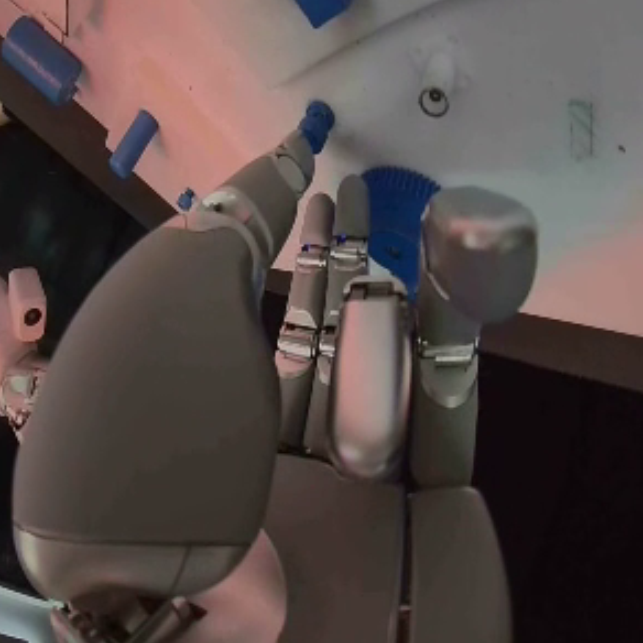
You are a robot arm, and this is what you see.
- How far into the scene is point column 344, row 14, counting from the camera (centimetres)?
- 7.1 cm
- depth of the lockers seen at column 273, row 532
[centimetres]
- No lockers in view, so I can't say.
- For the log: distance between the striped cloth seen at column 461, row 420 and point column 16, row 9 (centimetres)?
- I can't see the striped cloth here.
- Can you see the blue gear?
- yep
